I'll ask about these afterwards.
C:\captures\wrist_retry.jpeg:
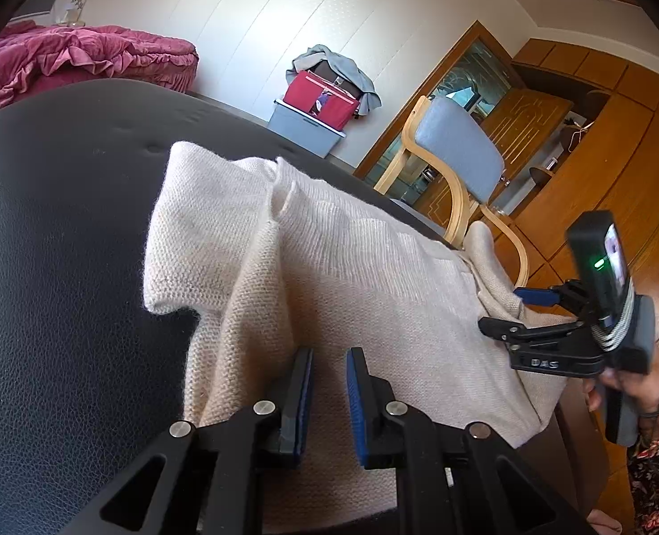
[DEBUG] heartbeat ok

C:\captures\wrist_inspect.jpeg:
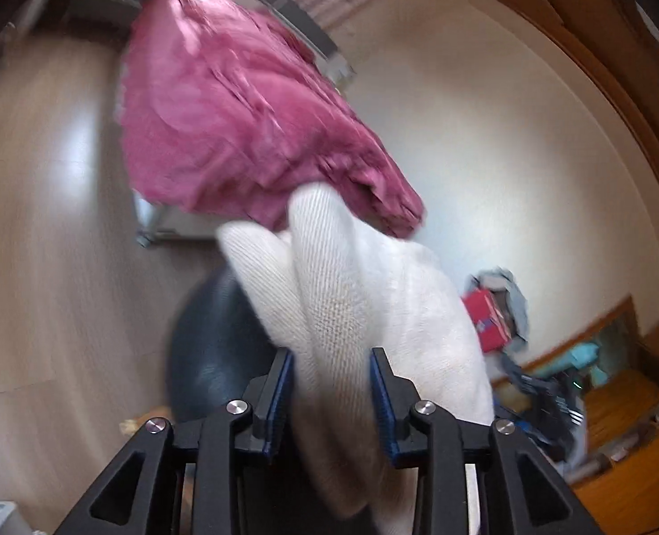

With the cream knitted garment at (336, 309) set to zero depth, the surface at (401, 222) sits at 134 centimeters.
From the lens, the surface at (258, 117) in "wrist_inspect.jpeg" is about 44 centimeters away.
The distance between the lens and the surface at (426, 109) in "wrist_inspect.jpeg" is 239 centimeters.
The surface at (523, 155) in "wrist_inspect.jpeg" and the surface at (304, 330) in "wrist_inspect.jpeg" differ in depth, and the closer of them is the surface at (304, 330) in "wrist_inspect.jpeg".
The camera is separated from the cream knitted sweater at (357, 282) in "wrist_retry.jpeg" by 16 centimeters.
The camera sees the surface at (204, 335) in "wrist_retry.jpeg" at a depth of 9 centimeters.
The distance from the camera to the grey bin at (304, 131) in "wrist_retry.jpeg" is 188 centimeters.
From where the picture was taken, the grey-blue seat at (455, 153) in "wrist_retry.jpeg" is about 79 centimeters away.
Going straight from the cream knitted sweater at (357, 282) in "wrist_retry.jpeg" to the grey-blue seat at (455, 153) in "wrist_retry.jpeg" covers 84 centimeters.
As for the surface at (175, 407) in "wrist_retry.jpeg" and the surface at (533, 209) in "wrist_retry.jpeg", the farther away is the surface at (533, 209) in "wrist_retry.jpeg".
